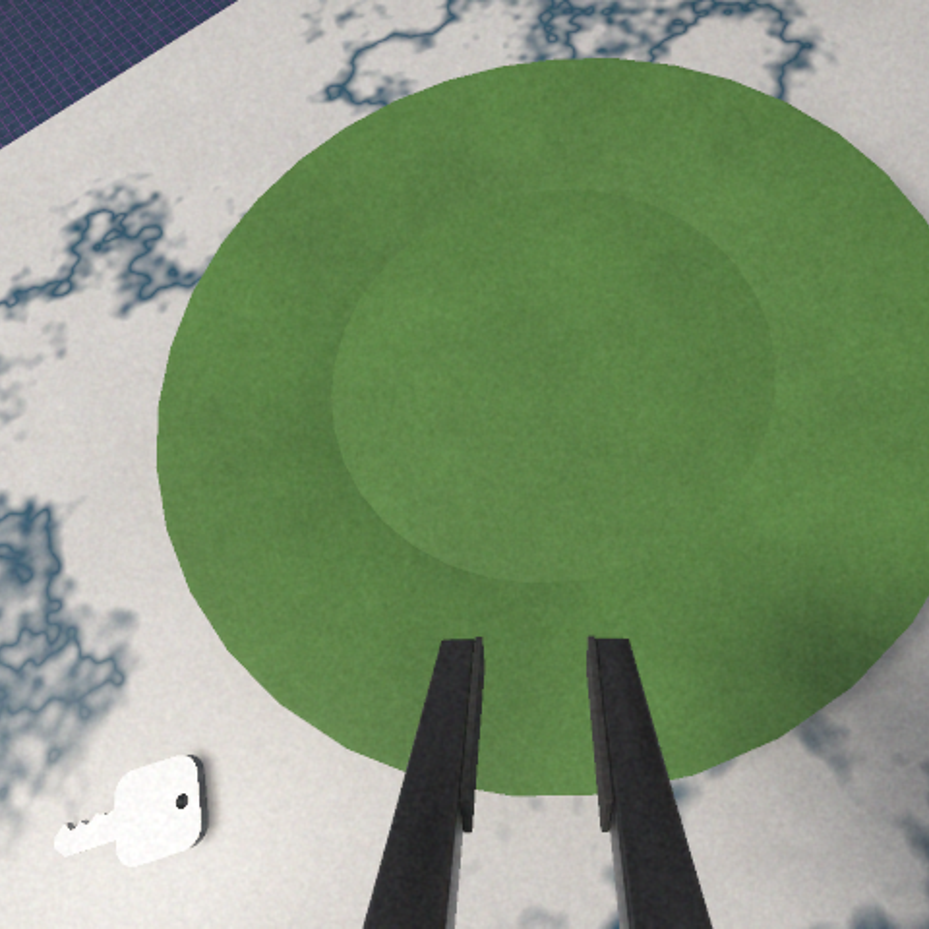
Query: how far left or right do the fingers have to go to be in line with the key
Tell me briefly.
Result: Estimate: 10.9 centimetres left.
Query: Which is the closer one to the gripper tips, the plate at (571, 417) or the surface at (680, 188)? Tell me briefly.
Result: Go with the plate.
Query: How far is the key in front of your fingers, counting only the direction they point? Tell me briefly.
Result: 2.4 centimetres.
